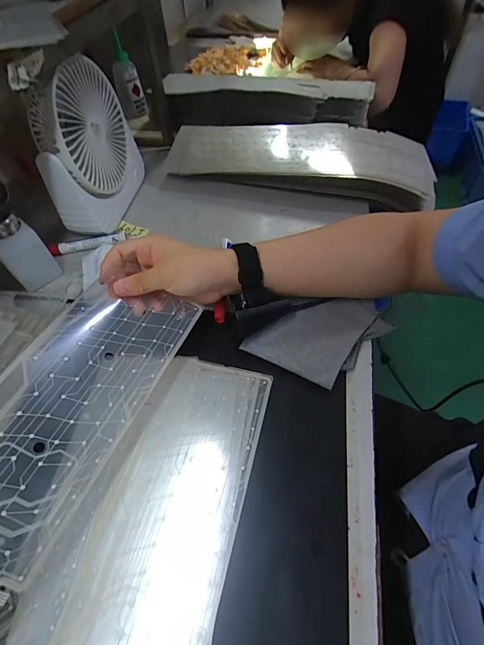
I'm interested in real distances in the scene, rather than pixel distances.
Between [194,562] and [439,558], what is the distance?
0.278 meters

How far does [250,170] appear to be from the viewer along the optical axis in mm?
540

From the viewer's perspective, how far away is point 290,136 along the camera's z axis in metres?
0.565

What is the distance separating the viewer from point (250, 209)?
1.789 ft

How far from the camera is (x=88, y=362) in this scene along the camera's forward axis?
314 millimetres

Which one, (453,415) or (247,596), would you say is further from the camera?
(453,415)

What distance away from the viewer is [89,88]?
446 millimetres

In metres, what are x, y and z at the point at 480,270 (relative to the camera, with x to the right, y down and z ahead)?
(0.221, -0.049, 0.309)

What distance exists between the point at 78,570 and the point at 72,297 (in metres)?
0.314

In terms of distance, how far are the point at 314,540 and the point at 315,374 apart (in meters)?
0.146

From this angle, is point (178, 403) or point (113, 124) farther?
point (113, 124)

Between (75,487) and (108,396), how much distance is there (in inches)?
3.00

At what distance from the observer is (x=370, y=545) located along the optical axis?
26.6cm

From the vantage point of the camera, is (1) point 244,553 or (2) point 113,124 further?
(2) point 113,124

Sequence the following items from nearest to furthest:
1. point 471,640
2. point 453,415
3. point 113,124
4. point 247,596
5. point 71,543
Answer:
point 247,596
point 71,543
point 471,640
point 113,124
point 453,415

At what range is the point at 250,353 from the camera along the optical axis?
1.232 feet

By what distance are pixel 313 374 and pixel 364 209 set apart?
333 mm

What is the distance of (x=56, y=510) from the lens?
0.856 feet

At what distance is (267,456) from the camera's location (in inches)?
12.18

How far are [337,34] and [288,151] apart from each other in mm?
721

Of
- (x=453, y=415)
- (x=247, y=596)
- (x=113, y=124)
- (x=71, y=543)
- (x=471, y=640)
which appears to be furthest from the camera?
(x=453, y=415)

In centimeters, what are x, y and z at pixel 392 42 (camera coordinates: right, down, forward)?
(34.9, -65.0, 77.3)

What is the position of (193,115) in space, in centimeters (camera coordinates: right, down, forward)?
(-10.0, -42.7, 68.9)
